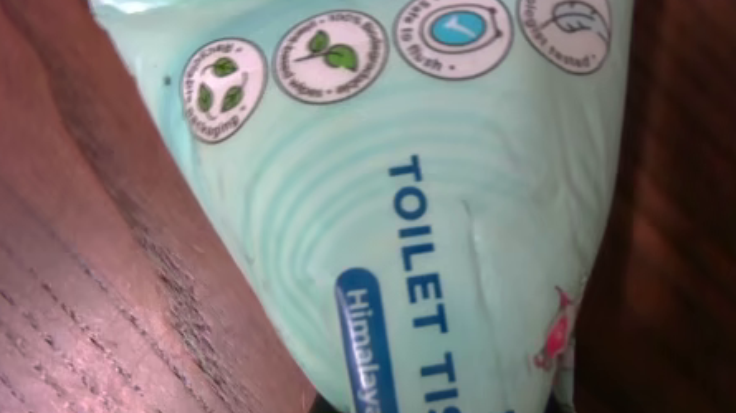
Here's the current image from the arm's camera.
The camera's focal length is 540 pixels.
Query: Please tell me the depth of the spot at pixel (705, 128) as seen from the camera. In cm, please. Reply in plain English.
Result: Looking through the camera, the spot at pixel (705, 128) is about 10.2 cm away.
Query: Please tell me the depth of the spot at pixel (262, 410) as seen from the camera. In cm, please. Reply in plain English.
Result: Looking through the camera, the spot at pixel (262, 410) is about 10.4 cm away.
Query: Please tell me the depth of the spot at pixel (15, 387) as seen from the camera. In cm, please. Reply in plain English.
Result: Looking through the camera, the spot at pixel (15, 387) is about 10.7 cm away.
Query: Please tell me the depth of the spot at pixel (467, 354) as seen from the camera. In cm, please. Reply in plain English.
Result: Looking through the camera, the spot at pixel (467, 354) is about 6.6 cm away.
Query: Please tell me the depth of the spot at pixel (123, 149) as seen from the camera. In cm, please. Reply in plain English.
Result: Looking through the camera, the spot at pixel (123, 149) is about 10.9 cm away.
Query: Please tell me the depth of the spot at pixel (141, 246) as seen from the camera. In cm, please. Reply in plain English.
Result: Looking through the camera, the spot at pixel (141, 246) is about 10.7 cm away.
